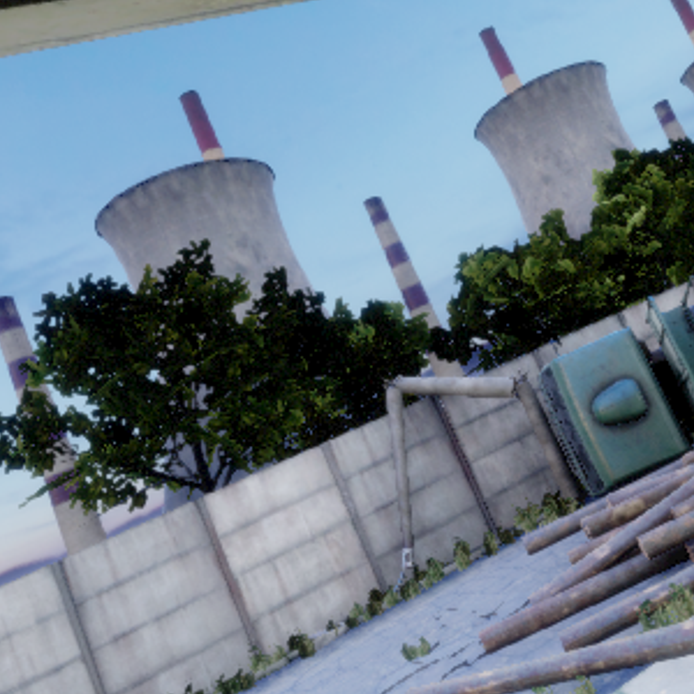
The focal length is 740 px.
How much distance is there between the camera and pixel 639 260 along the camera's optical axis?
21122mm

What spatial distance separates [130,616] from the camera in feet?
53.7

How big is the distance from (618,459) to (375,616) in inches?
239

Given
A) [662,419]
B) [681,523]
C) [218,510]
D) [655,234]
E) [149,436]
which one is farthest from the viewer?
[655,234]

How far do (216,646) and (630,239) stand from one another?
16313 millimetres

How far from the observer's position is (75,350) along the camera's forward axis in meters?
19.2

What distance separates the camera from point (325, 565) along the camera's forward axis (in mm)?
17101

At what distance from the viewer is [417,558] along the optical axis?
57.1 ft

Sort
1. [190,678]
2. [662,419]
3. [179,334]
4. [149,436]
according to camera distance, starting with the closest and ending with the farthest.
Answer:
[662,419] → [190,678] → [179,334] → [149,436]

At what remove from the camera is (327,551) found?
56.4 feet

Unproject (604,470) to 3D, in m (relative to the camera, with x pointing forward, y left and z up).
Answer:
(14.38, -5.19, -2.45)

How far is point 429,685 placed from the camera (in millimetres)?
9578

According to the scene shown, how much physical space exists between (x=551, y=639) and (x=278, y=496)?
851cm

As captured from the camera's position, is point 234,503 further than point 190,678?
Yes

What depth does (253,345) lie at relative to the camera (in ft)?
62.4

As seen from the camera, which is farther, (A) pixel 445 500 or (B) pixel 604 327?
(B) pixel 604 327

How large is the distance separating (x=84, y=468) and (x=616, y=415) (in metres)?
12.5

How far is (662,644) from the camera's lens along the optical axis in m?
7.58

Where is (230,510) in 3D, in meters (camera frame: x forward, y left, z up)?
(17.08, 2.40, -3.49)

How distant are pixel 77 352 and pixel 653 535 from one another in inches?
510

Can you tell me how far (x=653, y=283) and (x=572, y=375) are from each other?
9.57 m

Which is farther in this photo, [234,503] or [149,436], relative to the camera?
[149,436]

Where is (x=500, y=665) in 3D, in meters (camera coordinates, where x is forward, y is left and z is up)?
(9.94, -2.09, -4.17)
